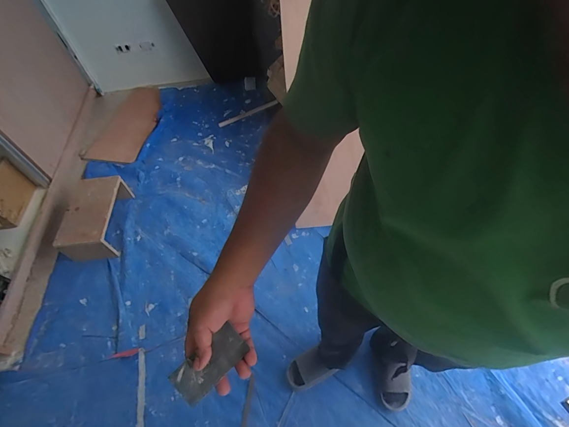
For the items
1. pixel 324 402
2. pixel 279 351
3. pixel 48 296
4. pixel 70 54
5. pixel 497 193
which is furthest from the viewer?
pixel 70 54

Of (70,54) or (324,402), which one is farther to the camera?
(70,54)

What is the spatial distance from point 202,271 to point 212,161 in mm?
682

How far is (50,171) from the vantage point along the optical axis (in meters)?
1.806

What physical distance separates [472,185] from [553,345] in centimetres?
18.7

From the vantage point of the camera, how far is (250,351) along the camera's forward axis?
433mm

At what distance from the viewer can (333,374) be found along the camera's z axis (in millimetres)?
1186

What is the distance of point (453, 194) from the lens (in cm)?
20.3

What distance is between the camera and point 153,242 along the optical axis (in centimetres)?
154.3

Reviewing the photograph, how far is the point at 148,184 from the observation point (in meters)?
1.757

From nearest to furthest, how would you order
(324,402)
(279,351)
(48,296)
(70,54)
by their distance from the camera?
(324,402) < (279,351) < (48,296) < (70,54)

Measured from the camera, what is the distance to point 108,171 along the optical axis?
1.880 m

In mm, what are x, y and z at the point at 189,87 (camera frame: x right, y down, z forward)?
(-676, -897, 2201)

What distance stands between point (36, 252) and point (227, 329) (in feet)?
5.344

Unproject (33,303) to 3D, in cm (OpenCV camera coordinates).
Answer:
(-114.3, 41.0, 140.6)

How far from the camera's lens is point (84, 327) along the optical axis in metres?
1.337

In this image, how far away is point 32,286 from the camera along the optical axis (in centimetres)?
146.0

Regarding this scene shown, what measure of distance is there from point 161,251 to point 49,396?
2.239 feet

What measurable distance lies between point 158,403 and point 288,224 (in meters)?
1.113

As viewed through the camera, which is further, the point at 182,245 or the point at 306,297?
the point at 182,245

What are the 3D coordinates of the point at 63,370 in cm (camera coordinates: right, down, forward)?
(-89.1, 63.1, 124.2)

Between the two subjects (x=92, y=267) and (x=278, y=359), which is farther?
(x=92, y=267)

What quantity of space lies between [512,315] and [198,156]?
1.771 metres
